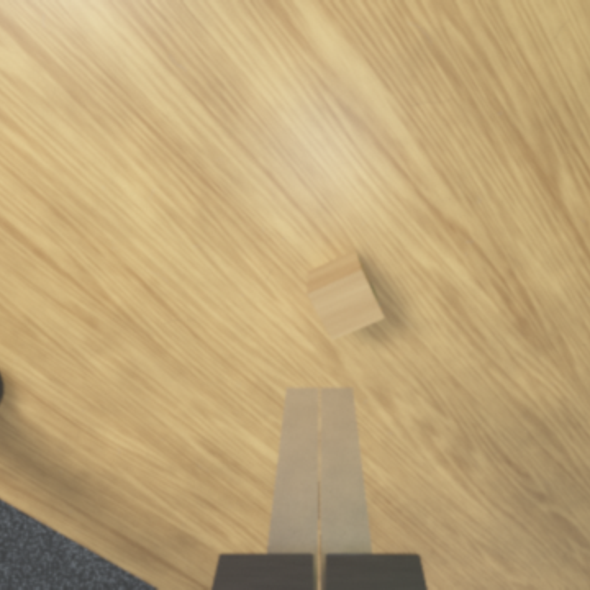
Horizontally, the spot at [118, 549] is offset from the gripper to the left.
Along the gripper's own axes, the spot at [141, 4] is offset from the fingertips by 9.4 centimeters to the left, 15.8 centimeters up and 12.5 centimeters forward.
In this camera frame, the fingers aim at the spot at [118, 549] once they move down.
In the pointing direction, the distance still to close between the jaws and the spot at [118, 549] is 12.9 centimeters.
